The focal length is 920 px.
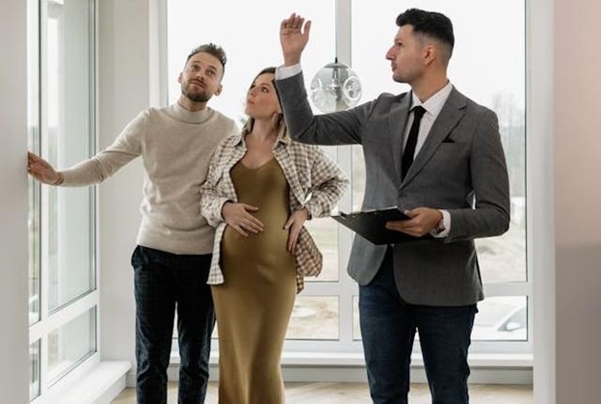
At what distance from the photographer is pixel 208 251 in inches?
139

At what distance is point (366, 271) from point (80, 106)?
237cm

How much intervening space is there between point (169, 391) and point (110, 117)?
1425 mm

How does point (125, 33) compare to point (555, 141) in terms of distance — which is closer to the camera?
point (555, 141)

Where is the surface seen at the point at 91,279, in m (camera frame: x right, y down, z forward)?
(-1.07, 0.39, 4.69)

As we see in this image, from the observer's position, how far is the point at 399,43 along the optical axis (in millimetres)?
2656

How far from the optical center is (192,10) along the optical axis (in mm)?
5047

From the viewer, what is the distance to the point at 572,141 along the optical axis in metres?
2.80

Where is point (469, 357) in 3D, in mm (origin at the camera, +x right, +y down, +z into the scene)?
(894, 820, 4871)

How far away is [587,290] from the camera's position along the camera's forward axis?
2.81 meters

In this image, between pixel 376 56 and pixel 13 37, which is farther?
pixel 376 56

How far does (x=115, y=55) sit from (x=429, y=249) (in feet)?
8.69

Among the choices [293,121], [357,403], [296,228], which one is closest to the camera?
[293,121]

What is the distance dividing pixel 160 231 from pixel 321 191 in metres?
0.65

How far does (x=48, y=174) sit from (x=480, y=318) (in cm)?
276

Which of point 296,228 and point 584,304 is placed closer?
point 584,304

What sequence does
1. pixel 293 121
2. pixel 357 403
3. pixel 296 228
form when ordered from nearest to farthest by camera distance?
pixel 293 121 < pixel 296 228 < pixel 357 403

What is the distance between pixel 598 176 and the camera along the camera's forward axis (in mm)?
2795

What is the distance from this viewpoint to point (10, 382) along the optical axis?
270 cm

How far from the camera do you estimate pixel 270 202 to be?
11.3ft

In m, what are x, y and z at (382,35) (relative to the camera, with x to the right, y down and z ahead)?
(0.45, -0.90, 4.99)

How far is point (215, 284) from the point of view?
134 inches

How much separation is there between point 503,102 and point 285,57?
2.67 m
